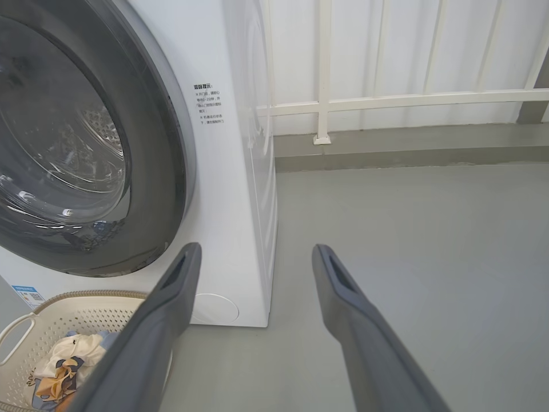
quick check: the spot at [78, 372] or the spot at [319, 75] closer to cam? the spot at [78, 372]
Judge whether the spot at [436, 150] lies more than 1.6 m away from the camera. nope
What's the camera-distance offset of the spot at [456, 22] beyond the spot at [467, 312]? 0.38 m
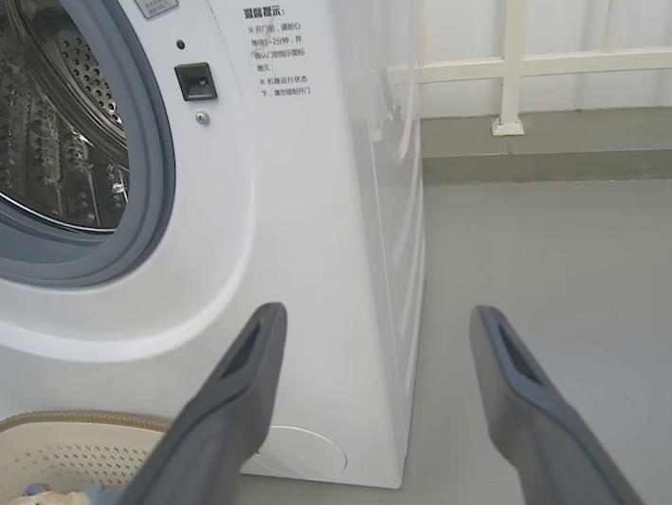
quick check: the spot at [150, 195] or the spot at [431, 449] closer to cam? the spot at [150, 195]
Judge whether the spot at [382, 460] lies more than 0.3 m away from the camera. yep
